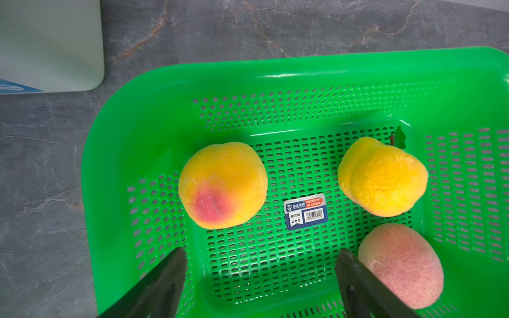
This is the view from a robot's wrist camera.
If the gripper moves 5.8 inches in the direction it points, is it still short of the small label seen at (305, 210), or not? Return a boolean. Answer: false
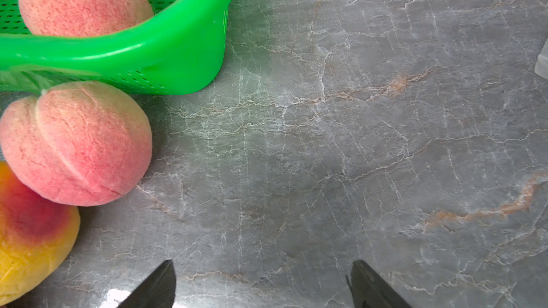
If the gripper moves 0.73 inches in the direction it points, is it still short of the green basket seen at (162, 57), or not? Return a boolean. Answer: true
